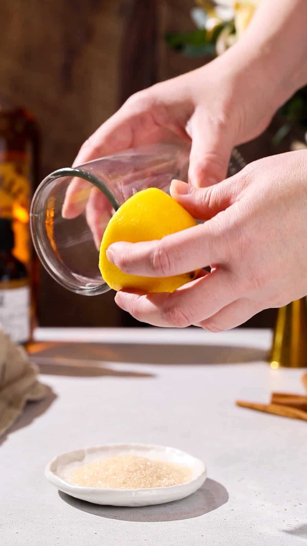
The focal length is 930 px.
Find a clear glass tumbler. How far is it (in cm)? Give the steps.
Pixel: (94, 205)
Endpoints: (38, 254), (184, 143)
Apparent size = √((184 - 38)² + (254 - 143)²) = 183 px
Actual size ≈ 12.2 cm
Distance = focal length · actual size / apparent size = 930 · 12.2 / 183 = 62.0 cm
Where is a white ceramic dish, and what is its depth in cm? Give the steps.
Pixel: (125, 495)
Endpoints: (44, 473), (206, 477)
Apparent size = √((206 - 44)² + (477 - 473)²) = 162 px
Actual size ≈ 9.5 cm
Distance = focal length · actual size / apparent size = 930 · 9.5 / 162 = 54.5 cm
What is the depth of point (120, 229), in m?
0.540
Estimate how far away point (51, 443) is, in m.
0.637
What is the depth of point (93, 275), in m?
0.609
